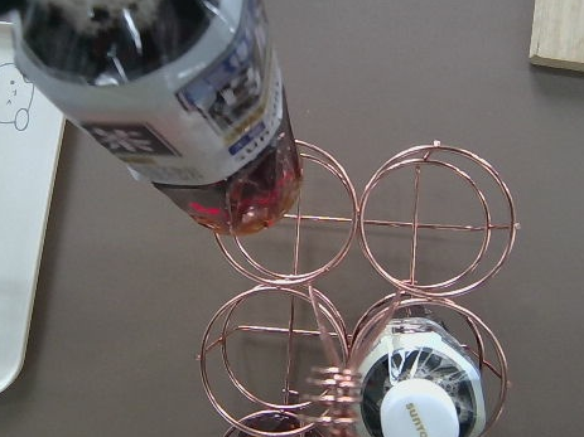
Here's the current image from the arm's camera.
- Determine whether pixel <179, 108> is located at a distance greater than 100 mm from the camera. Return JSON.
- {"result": true}
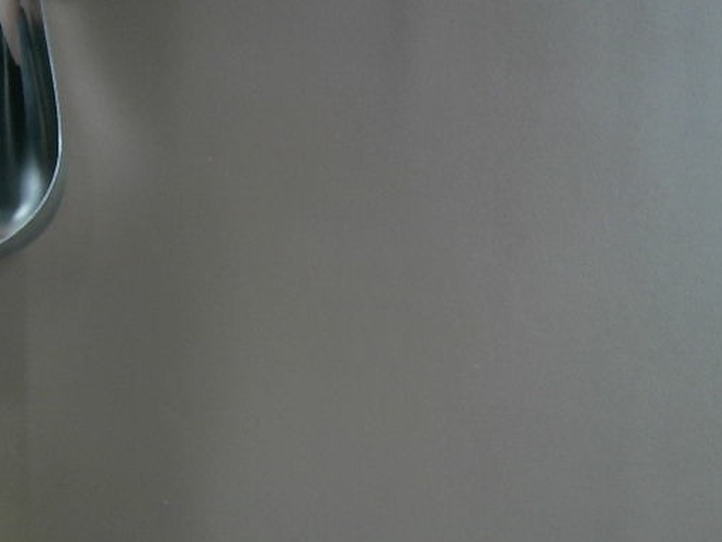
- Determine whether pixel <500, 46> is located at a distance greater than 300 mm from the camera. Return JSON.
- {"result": true}
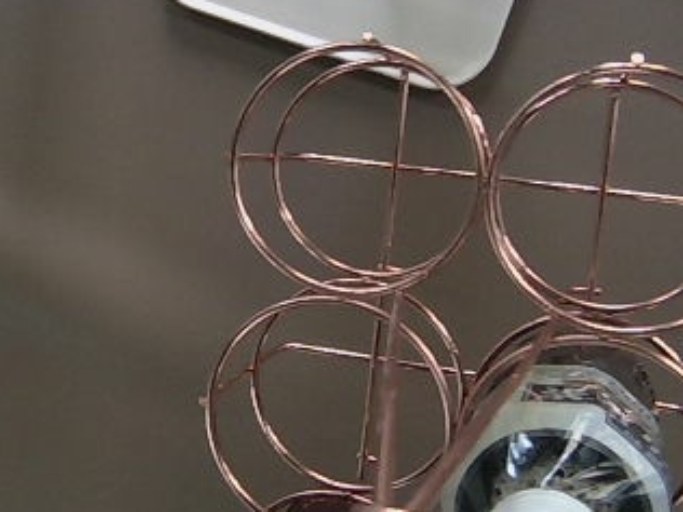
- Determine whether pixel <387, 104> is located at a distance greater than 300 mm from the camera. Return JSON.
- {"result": true}
